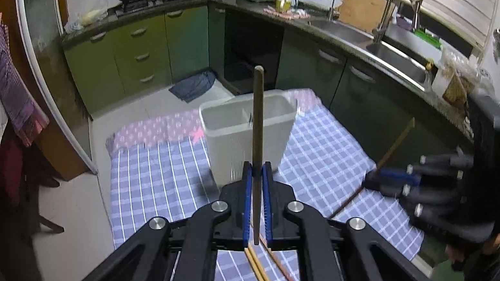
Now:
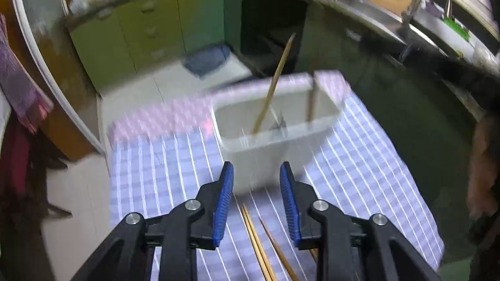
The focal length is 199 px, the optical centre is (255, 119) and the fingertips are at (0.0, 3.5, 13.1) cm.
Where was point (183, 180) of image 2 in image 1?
[177, 186]
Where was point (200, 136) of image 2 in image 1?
[190, 145]
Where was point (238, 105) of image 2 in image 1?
[225, 106]
